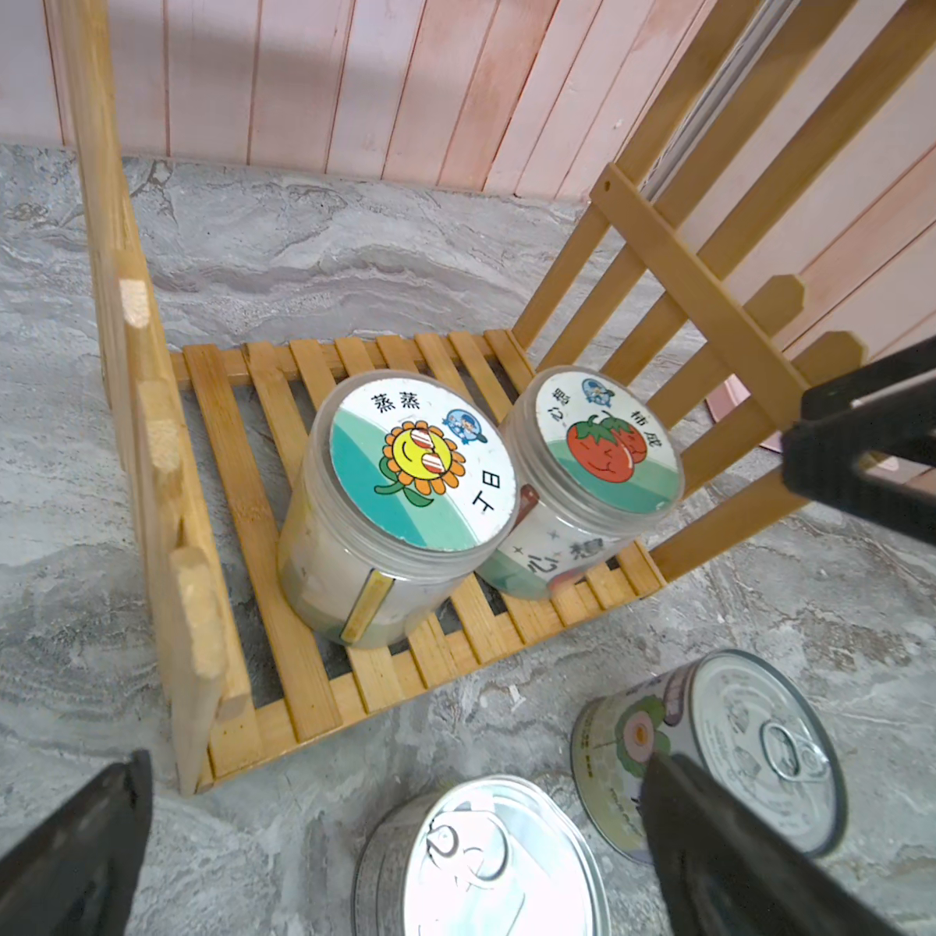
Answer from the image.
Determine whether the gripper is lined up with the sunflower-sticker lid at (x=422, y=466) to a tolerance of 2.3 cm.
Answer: Yes.
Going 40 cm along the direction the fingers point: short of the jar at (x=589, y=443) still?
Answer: No.
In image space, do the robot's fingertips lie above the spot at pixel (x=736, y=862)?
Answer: Yes.
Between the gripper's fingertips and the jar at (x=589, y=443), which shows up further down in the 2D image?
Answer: In the 2D image, the gripper's fingertips appear further down.
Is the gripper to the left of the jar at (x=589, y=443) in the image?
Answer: Yes.
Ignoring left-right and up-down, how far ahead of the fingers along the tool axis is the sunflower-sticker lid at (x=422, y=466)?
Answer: Moving straight along its axis, the tool tip reaches the level of the sunflower-sticker lid at (x=422, y=466) after 110 mm.
